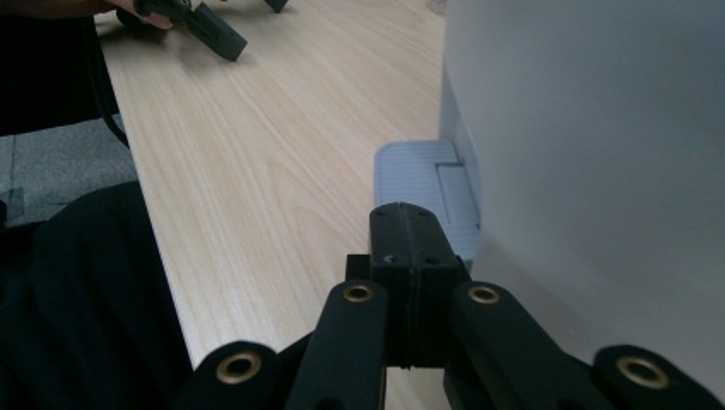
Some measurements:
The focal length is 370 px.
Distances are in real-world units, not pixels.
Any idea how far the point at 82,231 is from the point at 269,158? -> 7.7 inches
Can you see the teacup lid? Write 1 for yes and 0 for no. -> 0
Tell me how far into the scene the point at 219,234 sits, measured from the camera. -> 7.3 inches
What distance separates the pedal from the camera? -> 6.3 inches
